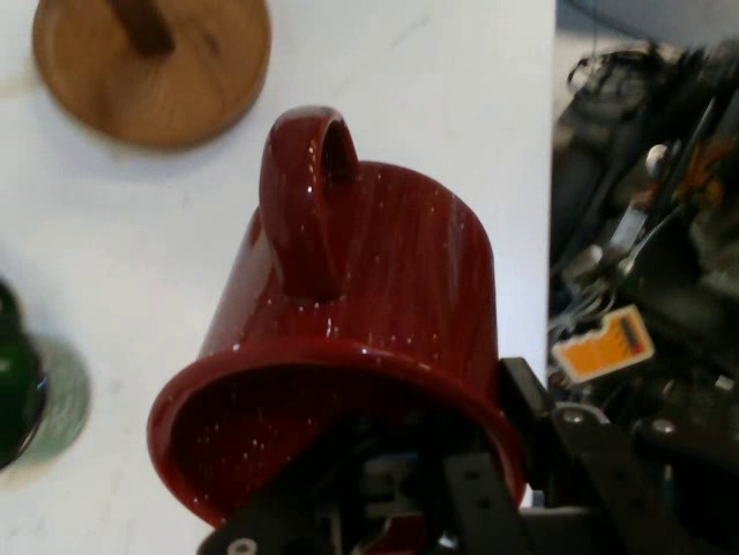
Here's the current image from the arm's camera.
depth from camera for the red mug at pixel (359, 313)
approximately 13.8 cm
Taking 20 cm as the threshold, is the spot at pixel (370, 131) beyond it from the camera?
yes
Is the separation between the green mug at pixel (19, 382) and the camera under 60 cm?
yes
